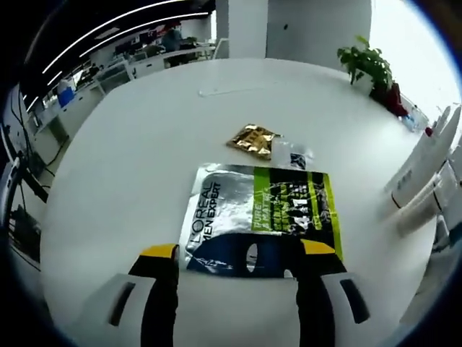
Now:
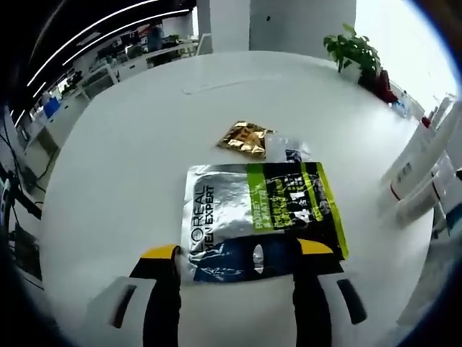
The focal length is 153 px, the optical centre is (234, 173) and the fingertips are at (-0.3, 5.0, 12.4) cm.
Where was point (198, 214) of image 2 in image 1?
[202, 207]
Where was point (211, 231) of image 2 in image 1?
[211, 224]
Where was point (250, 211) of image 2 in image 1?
[251, 210]
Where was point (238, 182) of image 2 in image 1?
[244, 183]
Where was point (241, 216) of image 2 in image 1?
[242, 214]
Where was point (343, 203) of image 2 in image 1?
[343, 212]
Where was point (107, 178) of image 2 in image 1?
[119, 169]
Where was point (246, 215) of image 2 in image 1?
[247, 213]
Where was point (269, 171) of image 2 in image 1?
[275, 176]
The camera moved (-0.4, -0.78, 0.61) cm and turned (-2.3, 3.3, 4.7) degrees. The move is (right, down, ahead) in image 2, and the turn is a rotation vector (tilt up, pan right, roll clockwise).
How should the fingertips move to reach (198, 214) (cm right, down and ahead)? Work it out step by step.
Match in image 1: (202, 207)
Lens distortion: small
With the camera's turn undone = (202, 207) rotated by (2.3, -3.3, -4.7) degrees = (196, 204)
Shift in y = 204 − 214 = -10 px
Pixels from centre = 204 − 173 = 31 px
Depth = (focal length × move down − pixels from centre × move ahead) ÷ shift = (153 × (-0.78) − 31 × 0.61) ÷ (-10) = (-119.34 − 18.91) ÷ (-10) = -138.25 ÷ (-10) = 13.8 cm
Right of the camera ≈ -3.4 cm
Down from the camera ≈ 3.8 cm
Offset = (right, down, depth) − fingertips = (-3.4, 3.8, 13.8) − (-0.3, 5.0, 12.4) = (-3.1, -1.2, 1.4) cm
Is that point where the fingertips would close? maybe
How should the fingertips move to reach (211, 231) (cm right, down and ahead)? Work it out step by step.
Match in image 1: (211, 224)
Lens distortion: too large to triangulate
Depth ≈ 12.8 cm
Right of the camera ≈ -2.0 cm
Down from the camera ≈ 5.1 cm
Offset = (right, down, depth) − fingertips = (-2.0, 5.1, 12.8) − (-0.3, 5.0, 12.4) = (-1.7, 0.1, 0.4) cm
Is that point where the fingertips would close? yes
